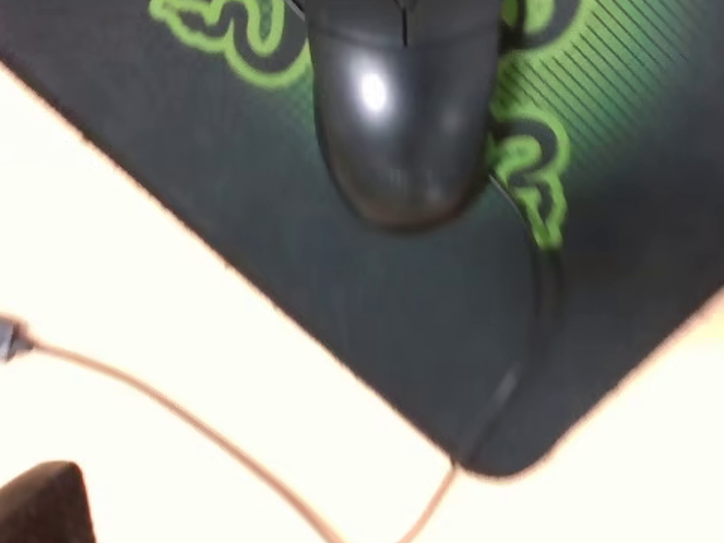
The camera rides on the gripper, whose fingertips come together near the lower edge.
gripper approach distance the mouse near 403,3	16.7 cm.
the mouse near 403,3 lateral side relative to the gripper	Left.
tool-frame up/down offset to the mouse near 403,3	5.1 cm up.
